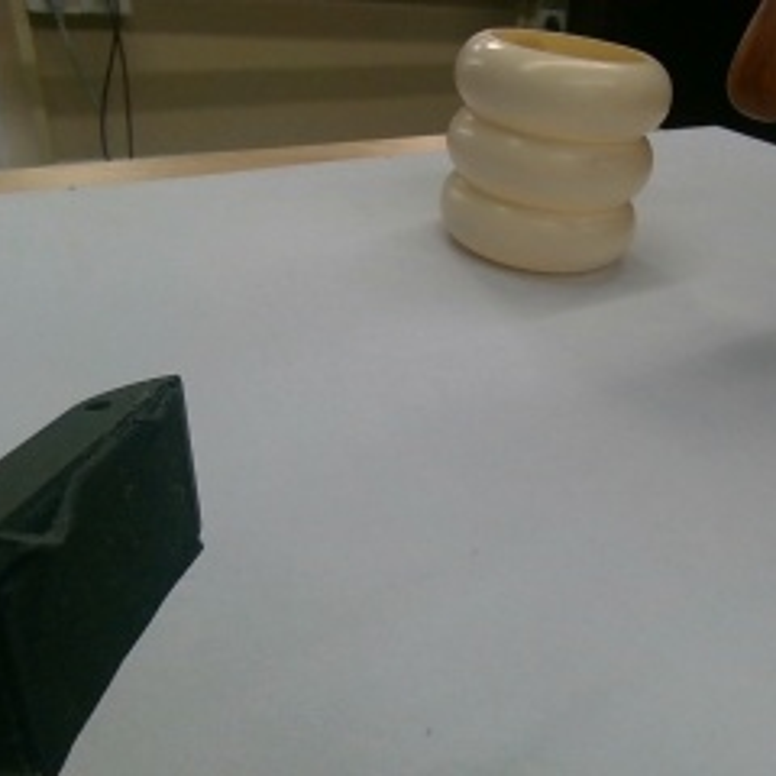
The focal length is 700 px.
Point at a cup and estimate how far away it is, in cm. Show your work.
Pixel: (557, 150)
Endpoints: (449, 139), (651, 164)
Size in the image = √((651 − 449)² + (164 − 139)²) = 204 px
Real size ≈ 9.8 cm
Distance from the camera = focal length × real size / size in the image = 700 × 9.8 / 204 = 33.6 cm
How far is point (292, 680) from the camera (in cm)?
15.7
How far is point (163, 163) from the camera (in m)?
0.470
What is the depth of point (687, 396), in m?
0.279
